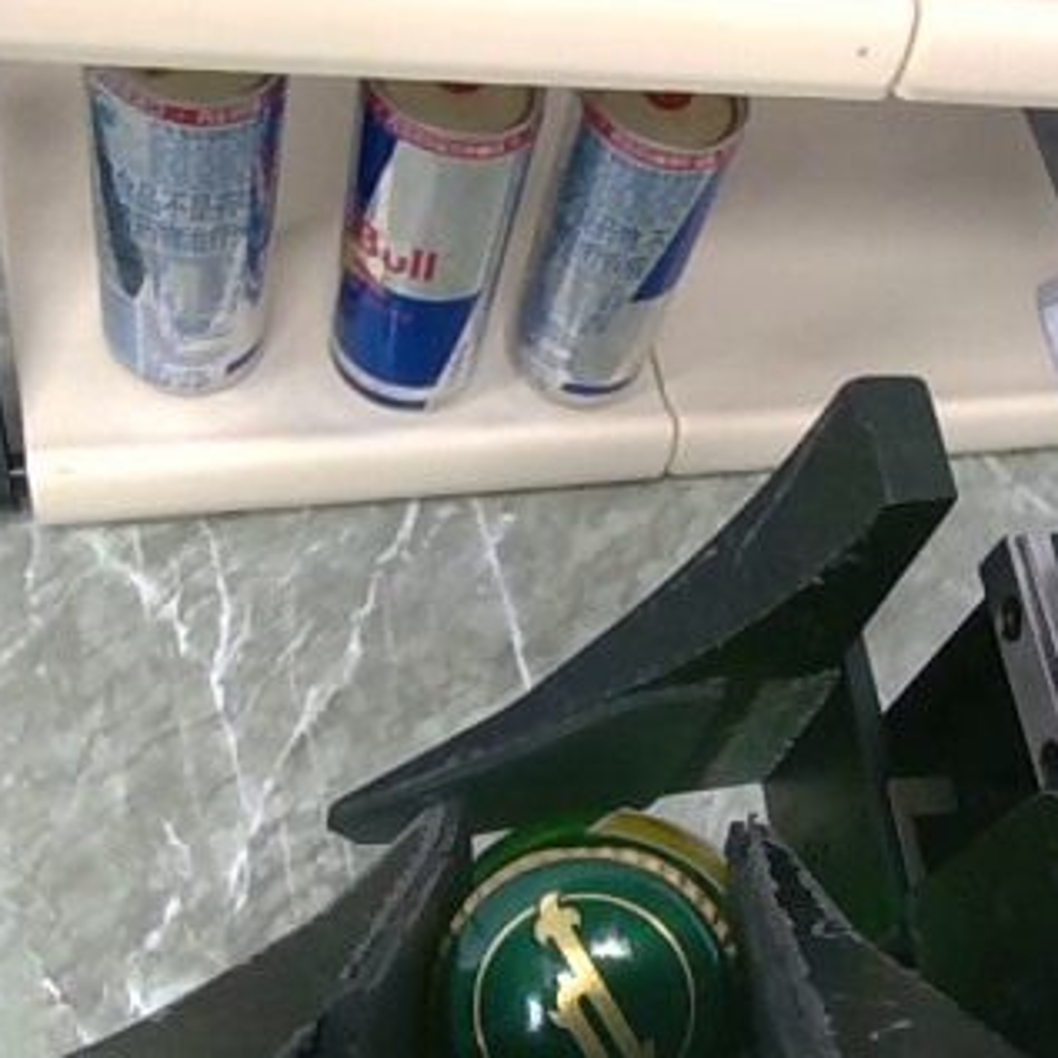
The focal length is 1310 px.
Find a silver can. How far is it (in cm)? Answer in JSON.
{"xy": [185, 141], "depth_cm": 34.3}
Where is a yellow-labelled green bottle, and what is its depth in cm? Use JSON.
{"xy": [579, 942], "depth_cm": 10.4}
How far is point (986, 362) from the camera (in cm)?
56.8
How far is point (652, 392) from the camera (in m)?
0.51
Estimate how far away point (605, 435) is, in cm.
49.4
